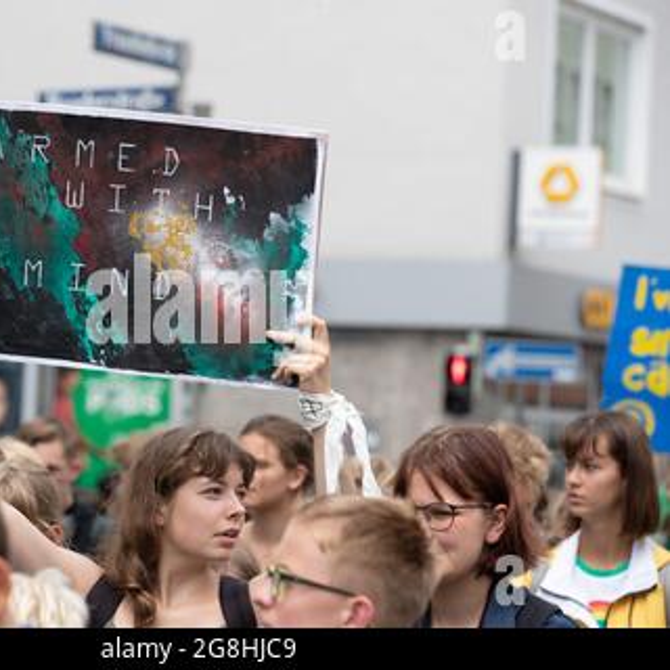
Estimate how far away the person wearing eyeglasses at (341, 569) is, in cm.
344.3
